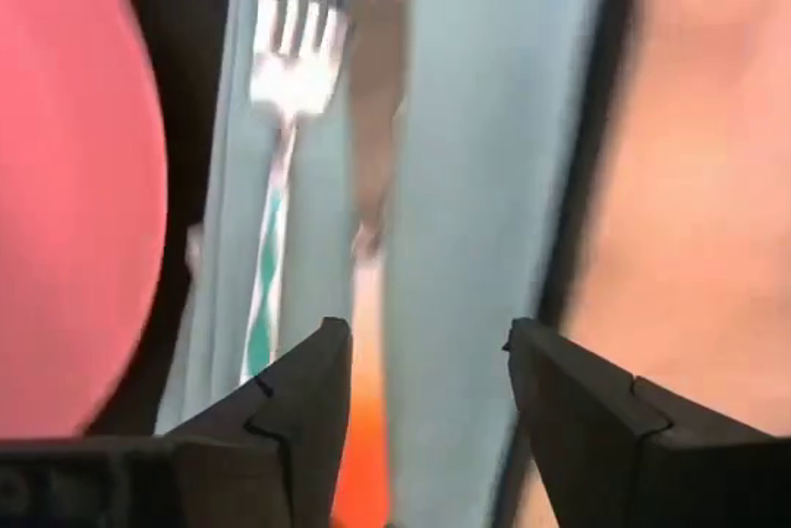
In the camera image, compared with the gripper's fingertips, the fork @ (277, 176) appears higher.
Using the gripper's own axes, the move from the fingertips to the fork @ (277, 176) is 5.2 centimeters to the left, 2.5 centimeters up and 7.0 centimeters forward.
